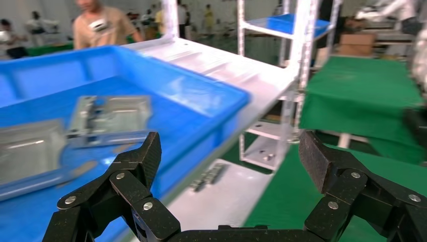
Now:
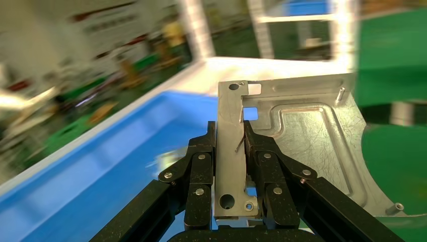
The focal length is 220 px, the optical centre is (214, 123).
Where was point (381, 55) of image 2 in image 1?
[337, 87]
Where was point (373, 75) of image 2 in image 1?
[326, 102]
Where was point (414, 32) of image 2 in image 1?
[367, 75]
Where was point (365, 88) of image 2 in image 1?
[317, 112]
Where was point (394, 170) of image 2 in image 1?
[312, 178]
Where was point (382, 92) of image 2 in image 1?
[330, 119]
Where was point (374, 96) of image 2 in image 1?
[323, 121]
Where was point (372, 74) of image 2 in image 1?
[325, 101]
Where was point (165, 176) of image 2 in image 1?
on the gripper
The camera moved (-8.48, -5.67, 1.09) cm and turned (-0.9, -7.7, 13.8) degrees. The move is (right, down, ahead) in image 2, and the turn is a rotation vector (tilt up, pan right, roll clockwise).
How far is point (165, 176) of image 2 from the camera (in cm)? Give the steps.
Same point in image 1: it moves with the camera, so can't triangulate
Depth by eye: about 10.8 cm
